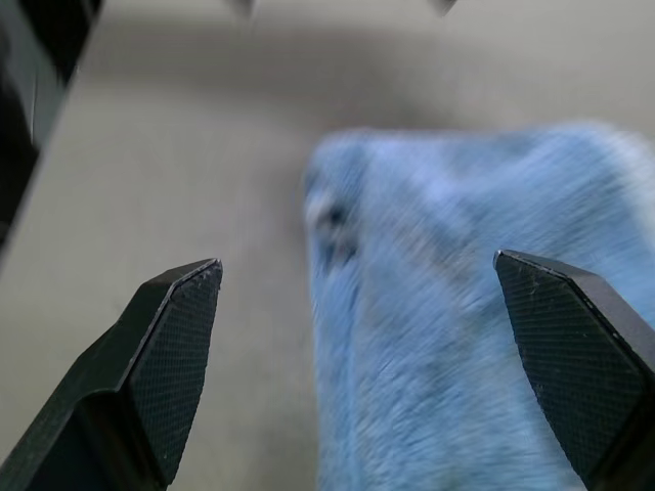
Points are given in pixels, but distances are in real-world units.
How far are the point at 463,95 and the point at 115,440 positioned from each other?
0.208 metres

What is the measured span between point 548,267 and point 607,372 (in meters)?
0.024

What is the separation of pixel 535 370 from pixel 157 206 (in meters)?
0.150

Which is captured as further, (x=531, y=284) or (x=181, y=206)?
(x=181, y=206)

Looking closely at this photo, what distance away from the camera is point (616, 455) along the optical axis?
0.206 feet

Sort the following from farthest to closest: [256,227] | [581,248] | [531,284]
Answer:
[256,227] > [581,248] > [531,284]

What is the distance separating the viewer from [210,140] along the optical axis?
7.38 inches

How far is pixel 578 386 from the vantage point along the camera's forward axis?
70 mm

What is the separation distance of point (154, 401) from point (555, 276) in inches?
3.00

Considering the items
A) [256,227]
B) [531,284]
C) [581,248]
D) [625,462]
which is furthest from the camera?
[256,227]

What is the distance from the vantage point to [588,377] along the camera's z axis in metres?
0.068

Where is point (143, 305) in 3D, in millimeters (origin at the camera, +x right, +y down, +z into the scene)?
(-31, 11, 71)

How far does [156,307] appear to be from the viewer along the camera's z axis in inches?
2.75

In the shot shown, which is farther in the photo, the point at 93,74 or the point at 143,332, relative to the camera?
the point at 93,74

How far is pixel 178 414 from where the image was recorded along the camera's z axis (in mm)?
73

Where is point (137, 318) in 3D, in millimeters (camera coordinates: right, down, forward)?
(-31, 12, 68)

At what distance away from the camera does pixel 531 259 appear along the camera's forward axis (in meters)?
0.091

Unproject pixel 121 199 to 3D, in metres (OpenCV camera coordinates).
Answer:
(-0.086, -0.019, 0.173)

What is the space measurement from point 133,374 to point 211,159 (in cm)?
13.7

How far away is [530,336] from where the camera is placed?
86 millimetres

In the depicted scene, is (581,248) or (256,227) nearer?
(581,248)

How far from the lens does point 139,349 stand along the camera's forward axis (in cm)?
6.3

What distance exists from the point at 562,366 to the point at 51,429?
8.3 centimetres
